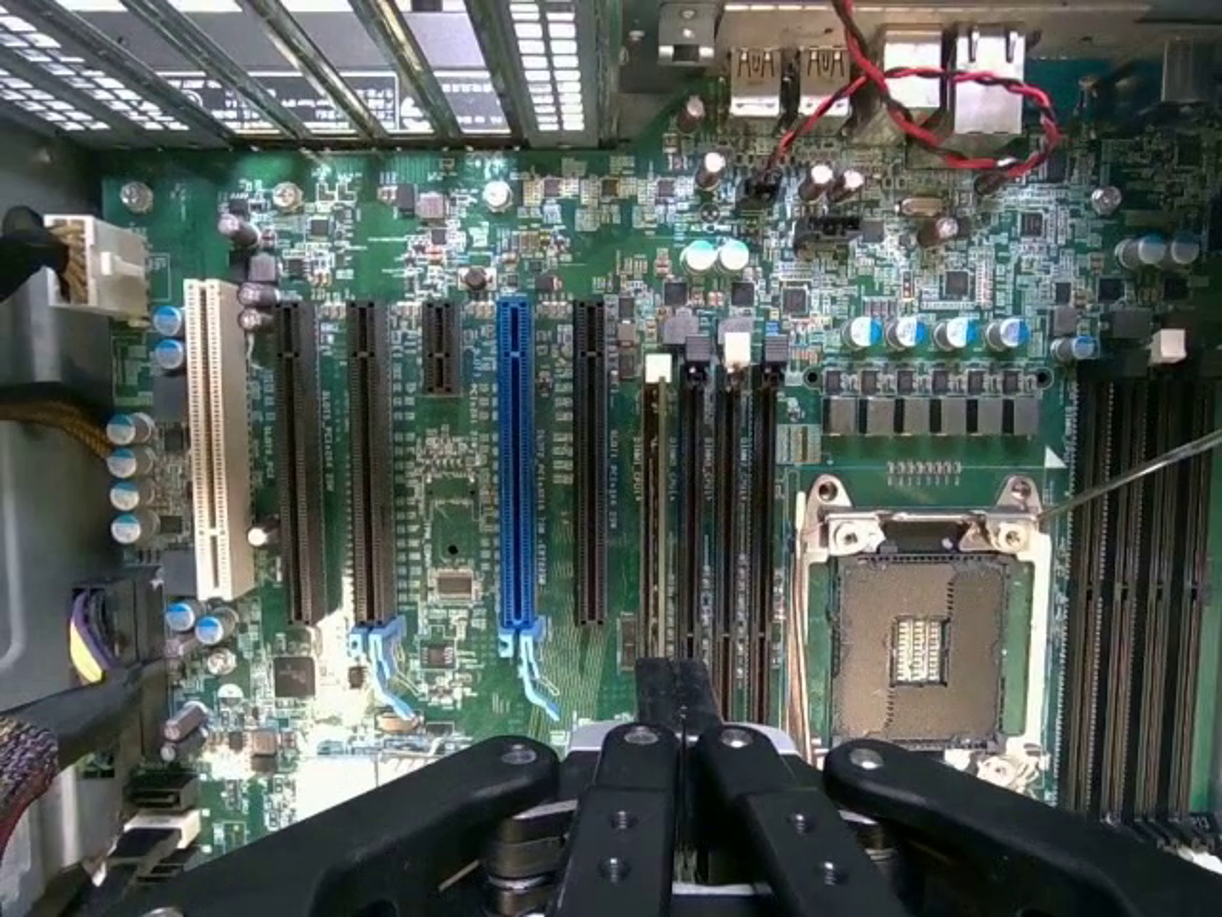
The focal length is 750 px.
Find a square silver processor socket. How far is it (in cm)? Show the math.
Pixel: (930, 633)
Opposite edges: (827, 623), (1047, 623)
Size in the image = 1047 - 827 = 220 px
Physical size ~ 6.5 cm
Distance from the camera = focal length * physical size / size in the image = 750 * 6.5 / 220 = 22.2 cm
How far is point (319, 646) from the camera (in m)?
0.22
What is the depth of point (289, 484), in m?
0.20
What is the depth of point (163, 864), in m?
0.21
